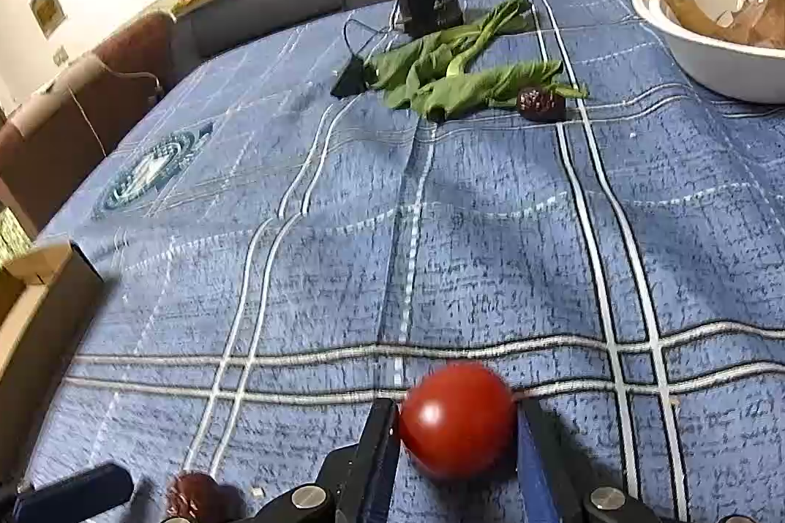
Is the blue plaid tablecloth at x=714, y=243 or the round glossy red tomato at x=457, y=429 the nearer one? Comparing how far the blue plaid tablecloth at x=714, y=243 and the round glossy red tomato at x=457, y=429 are from the camera, the nearer is the round glossy red tomato.
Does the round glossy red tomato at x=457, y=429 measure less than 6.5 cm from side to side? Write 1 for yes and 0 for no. 1
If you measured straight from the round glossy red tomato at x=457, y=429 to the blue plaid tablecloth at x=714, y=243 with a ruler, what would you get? The round glossy red tomato at x=457, y=429 and the blue plaid tablecloth at x=714, y=243 sit about 4.6 in from each other.
